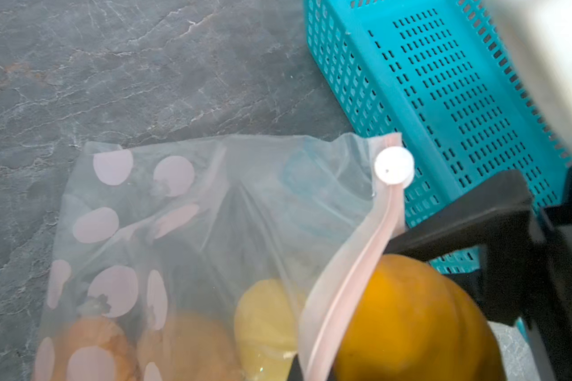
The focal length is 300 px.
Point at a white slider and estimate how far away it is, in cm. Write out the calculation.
Location: (393, 166)
Edges: (375, 160), (414, 171)
Size in pixels = √((414 − 375)² + (171 − 160)²) = 41 px
True size ≈ 1.6 cm
Distance = focal length × true size ÷ size in pixels = 300 × 1.6 ÷ 41 = 11.7 cm
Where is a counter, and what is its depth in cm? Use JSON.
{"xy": [22, 52], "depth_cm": 24.7}
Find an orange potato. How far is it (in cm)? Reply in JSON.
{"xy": [416, 331], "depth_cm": 8.9}
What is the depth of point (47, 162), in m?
0.230
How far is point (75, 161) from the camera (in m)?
0.234
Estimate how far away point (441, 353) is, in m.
0.088
